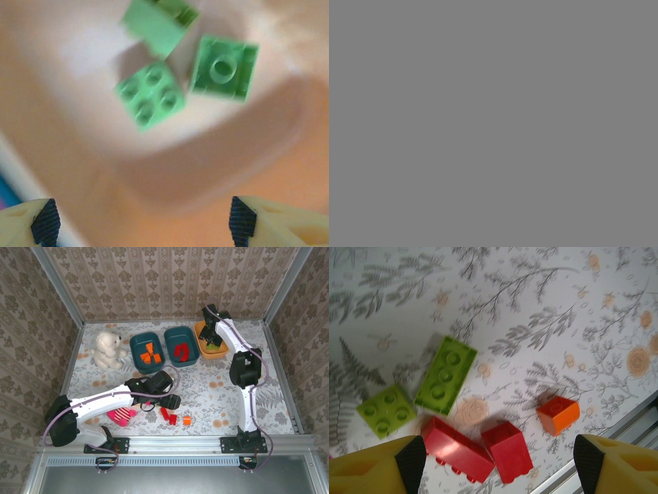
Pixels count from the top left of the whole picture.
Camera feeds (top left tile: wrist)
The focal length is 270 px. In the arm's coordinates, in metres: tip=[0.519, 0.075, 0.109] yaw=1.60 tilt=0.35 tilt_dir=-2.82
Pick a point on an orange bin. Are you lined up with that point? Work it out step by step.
Orange bin: pixel (195, 218)
Where the gripper would land: (157, 146)
Offset right in the image ≈ 0.025 m
Offset up in the image ≈ -0.045 m
Image right, in the arm's axes = (cos(yaw), sin(yaw)) = (cos(1.60), sin(1.60)) = (-0.029, 1.000)
Image up, in the arm's axes = (-sin(yaw), cos(yaw)) = (-1.000, -0.029)
Move = offset right × image right + offset up × image up = 0.025 × (-0.029, 1.000) + (-0.045) × (-1.000, -0.029) = (0.044, 0.026) m
Goal = tip + move = (0.519, 0.075) + (0.044, 0.026) = (0.563, 0.101) m
Length of the move = √(0.044² + 0.026²) = 0.051 m
Lined up (within 0.02 m)? 0.051 ≥ 0.02, so no
